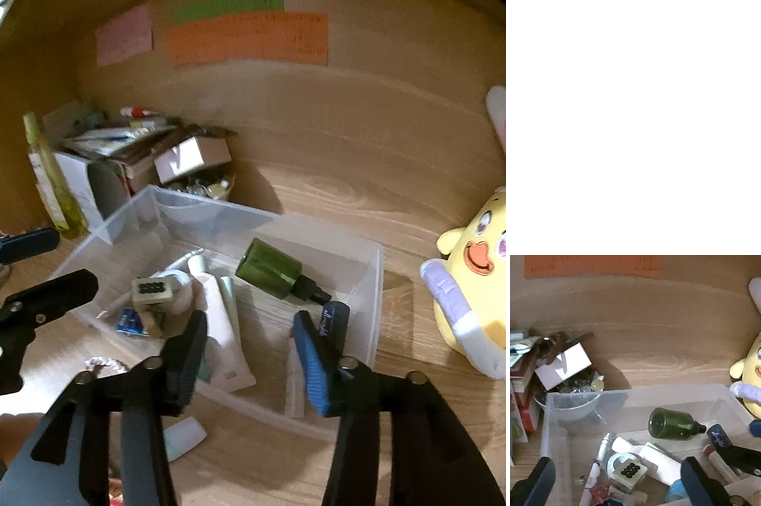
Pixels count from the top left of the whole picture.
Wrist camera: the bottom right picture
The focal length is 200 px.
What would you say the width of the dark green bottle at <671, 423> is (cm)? About 4.0 centimetres across.
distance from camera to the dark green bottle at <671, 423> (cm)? Maybe 25.8 centimetres.
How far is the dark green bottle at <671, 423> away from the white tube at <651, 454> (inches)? They're about 2.0 inches apart.
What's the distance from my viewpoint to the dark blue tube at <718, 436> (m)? Around 0.268 metres.
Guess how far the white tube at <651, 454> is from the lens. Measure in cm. The white tube at <651, 454> sits about 24.2 centimetres away.
